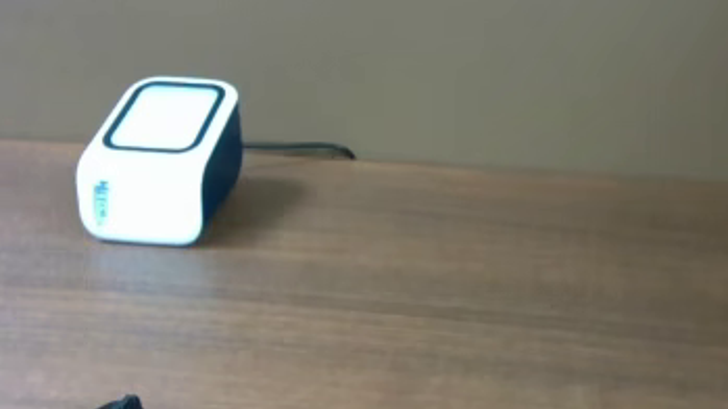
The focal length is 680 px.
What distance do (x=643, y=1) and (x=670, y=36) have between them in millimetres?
40

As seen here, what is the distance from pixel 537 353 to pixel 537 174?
267mm

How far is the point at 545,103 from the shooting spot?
602mm

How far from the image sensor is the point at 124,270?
0.491m

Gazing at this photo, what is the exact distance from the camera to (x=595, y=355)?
0.386 meters

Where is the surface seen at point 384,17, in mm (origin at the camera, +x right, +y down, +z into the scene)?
(20, -164, 596)

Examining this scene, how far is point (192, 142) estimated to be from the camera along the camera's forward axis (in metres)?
0.513

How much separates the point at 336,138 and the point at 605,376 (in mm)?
368

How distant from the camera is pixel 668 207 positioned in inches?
21.82

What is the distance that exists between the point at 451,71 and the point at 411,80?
0.037m

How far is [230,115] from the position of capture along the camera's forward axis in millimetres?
536

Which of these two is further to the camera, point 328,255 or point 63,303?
point 328,255

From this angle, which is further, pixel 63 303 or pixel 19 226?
pixel 19 226

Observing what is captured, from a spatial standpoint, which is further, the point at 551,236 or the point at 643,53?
the point at 643,53

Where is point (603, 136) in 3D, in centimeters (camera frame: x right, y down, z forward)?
(22.4, -6.3, 60.6)

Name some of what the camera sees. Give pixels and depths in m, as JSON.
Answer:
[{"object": "scanner", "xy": [159, 159], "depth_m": 0.501}]

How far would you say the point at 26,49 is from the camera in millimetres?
672

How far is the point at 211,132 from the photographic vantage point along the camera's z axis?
520mm
